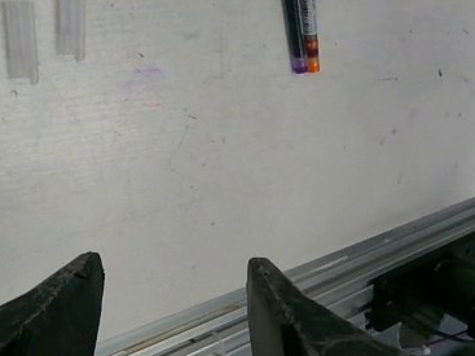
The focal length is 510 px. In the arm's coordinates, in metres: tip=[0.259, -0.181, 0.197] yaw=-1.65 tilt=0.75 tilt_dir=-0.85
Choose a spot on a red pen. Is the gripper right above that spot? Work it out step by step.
Red pen: at (311, 49)
Spot straight below the gripper: (10, 143)
Gap right in the picture: about 0.219 m
Gap up in the picture: about 0.045 m
Picture right, in the arm's axes = (cos(yaw), sin(yaw)) = (cos(-1.65), sin(-1.65)) = (-0.079, -0.997)
Picture up, in the arm's axes = (-sin(yaw), cos(yaw)) = (0.997, -0.079)
Move = gap right * picture right + gap up * picture up = 0.219 * (-0.079, -0.997) + 0.045 * (0.997, -0.079) = (0.028, -0.222) m
New position = tip + move = (0.259, -0.181) + (0.028, -0.222) = (0.287, -0.403) m
Length of the move = sqrt(0.028^2 + (-0.222)^2) = 0.224 m
Lined up (within 0.02 m)? 0.224 >= 0.02, so no
